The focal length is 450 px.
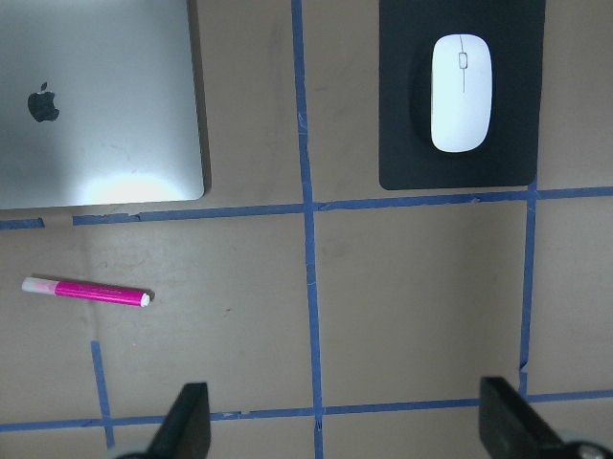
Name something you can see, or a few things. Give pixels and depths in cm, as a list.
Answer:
- notebook (97, 106): 43.6 cm
- pen (87, 292): 46.7 cm
- mouse (460, 93): 42.2 cm

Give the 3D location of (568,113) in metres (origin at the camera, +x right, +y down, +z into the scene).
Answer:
(0.265, -0.120, 0.450)

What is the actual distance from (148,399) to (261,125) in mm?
331

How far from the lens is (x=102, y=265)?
0.47 m

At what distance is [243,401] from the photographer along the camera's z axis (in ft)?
1.67

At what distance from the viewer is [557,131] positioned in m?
0.45

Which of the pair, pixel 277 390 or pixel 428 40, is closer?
pixel 428 40

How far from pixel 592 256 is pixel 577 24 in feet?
0.79

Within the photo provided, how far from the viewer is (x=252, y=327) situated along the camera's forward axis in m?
0.49

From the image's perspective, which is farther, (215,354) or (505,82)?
(215,354)

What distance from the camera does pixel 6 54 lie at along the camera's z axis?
424 millimetres

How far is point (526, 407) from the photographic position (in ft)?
0.40

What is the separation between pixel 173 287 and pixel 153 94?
20.0 centimetres

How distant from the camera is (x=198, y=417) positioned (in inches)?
5.25

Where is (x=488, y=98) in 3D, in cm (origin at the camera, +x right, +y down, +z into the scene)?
(17.3, -12.7, 42.5)

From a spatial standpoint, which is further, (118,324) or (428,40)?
(118,324)

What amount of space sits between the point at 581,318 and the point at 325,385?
11.69 inches

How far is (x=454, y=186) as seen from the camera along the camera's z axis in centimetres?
46.3
